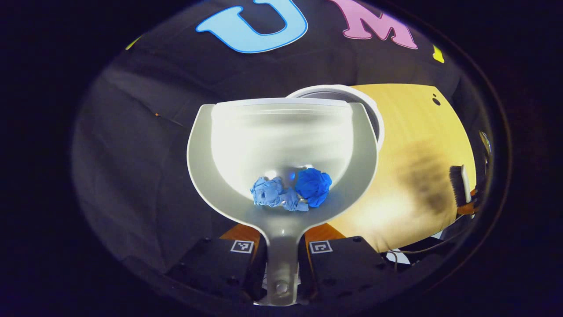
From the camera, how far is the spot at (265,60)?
From where the picture was taken, the spot at (265,60) is about 0.341 meters away.

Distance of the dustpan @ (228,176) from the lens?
Relative to the camera, the dustpan @ (228,176) sits at a depth of 0.149 meters.

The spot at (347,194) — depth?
The spot at (347,194) is at a depth of 0.122 meters.

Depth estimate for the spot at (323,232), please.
The scene depth at the spot at (323,232) is 0.096 meters.

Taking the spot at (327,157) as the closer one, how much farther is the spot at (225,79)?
The extra depth of the spot at (225,79) over the spot at (327,157) is 0.260 meters.

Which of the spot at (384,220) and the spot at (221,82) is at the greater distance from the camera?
Of the spot at (384,220) and the spot at (221,82), the one farther from the camera is the spot at (221,82).

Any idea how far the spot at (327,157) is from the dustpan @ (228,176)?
The 3D distance between the spot at (327,157) and the dustpan @ (228,176) comes to 0.114 meters.

